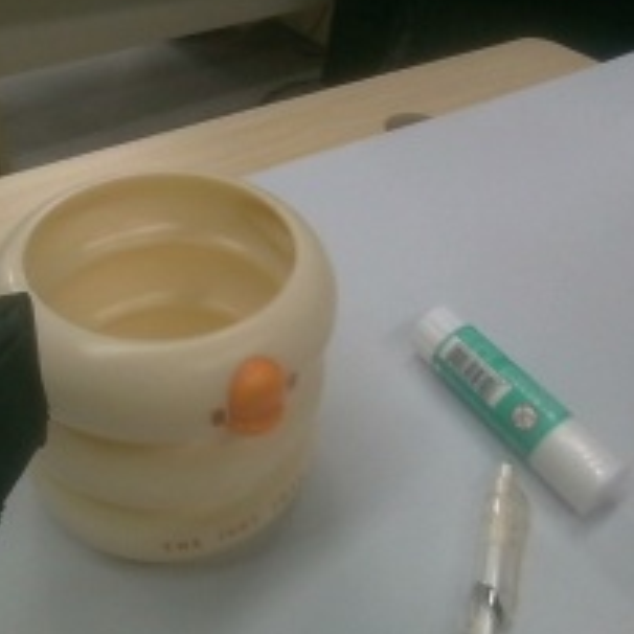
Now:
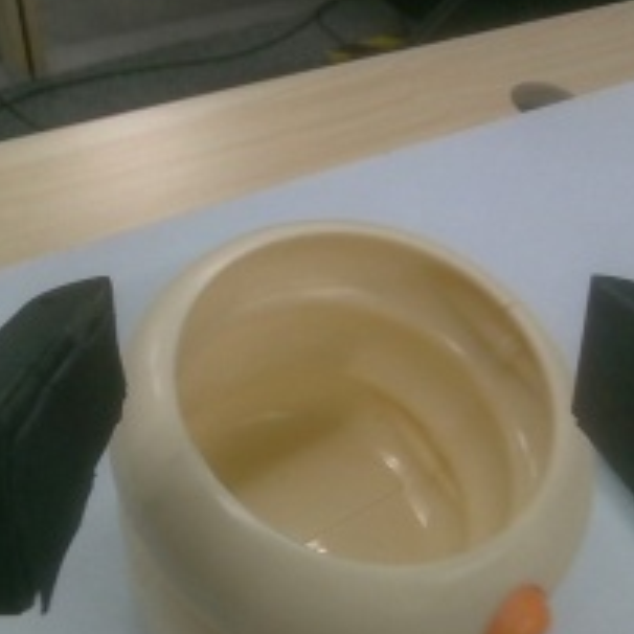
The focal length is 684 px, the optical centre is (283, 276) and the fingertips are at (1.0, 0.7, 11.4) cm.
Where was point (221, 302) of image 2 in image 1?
[65, 242]
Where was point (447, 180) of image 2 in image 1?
[315, 184]
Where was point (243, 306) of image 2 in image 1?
[86, 244]
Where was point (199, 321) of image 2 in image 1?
[46, 249]
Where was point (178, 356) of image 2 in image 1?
[24, 260]
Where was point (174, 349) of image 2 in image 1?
[20, 257]
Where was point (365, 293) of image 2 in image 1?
[184, 224]
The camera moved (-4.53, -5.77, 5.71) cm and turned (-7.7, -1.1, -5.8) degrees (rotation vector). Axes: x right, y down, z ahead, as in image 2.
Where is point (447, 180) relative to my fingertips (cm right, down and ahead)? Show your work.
Match in image 1: (315, 184)
Lens distortion: small
Without the rotation = (315, 184) rotated by (7.7, 1.1, 5.8) degrees = (343, 93)
Disparity in x = 343 - 447 = -104 px
Pixels from centre = 343 - 283 = 60 px
Depth = (focal length · move right - pixels from centre · move ahead) / disparity = (684 · (-4.53) - 60 · 5.71) / (-104) = (-3098.52 - 342.6) / (-104) = -3441.12 / (-104) = 33.1 cm
Right of the camera = (x - centre x) · depth / focal length = (447 - 283) · 33.1 / 684 = 7.9 cm
Down from the camera = (y - centre y) · depth / focal length = (180 - 276) · 33.1 / 684 = -4.6 cm
Offset = (right, down, depth) - fingertips = (7.9, -4.6, 33.1) - (1.0, 0.7, 11.4) = (6.9, -5.3, 21.7) cm
If I closed now, would that point be between the fingertips? no
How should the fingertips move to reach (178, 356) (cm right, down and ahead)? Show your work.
Match in image 1: (24, 260)
Lens distortion: small
Without the rotation = (24, 260) rotated by (7.7, 1.1, 5.8) degrees = (43, 142)
Disparity in y = 142 - 356 = -214 px
Pixels from centre = 142 - 276 = -134 px
Depth = (focal length · move down - pixels from centre · move ahead) / disparity = (684 · (-5.77) - (-134) · 5.71) / (-214) = (-3946.68 - (-765.14)) / (-214) = -3181.54 / (-214) = 14.9 cm
Right of the camera = (x - centre x) · depth / focal length = (178 - 283) · 14.9 / 684 = -2.3 cm
Down from the camera = (y - centre y) · depth / focal length = (356 - 276) · 14.9 / 684 = 1.7 cm
Offset = (right, down, depth) - fingertips = (-2.3, 1.7, 14.9) - (1.0, 0.7, 11.4) = (-3.3, 1.0, 3.5) cm
If I closed now, would that point be between the fingertips? no
